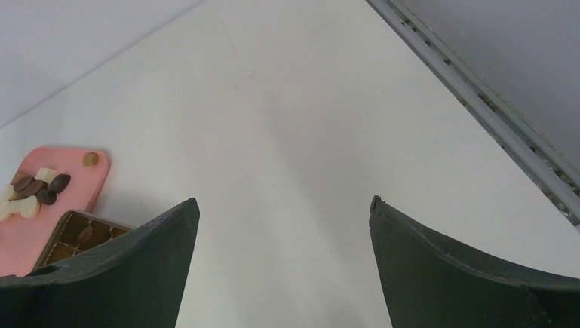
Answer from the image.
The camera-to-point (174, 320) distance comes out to 4.6 inches.
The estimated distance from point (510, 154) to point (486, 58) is 5.0 inches.
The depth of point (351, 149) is 16.2 inches.
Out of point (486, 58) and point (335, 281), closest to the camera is point (335, 281).
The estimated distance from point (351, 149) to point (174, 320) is 12.8 inches.
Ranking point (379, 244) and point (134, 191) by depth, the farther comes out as point (134, 191).
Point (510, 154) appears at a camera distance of 15.1 inches.
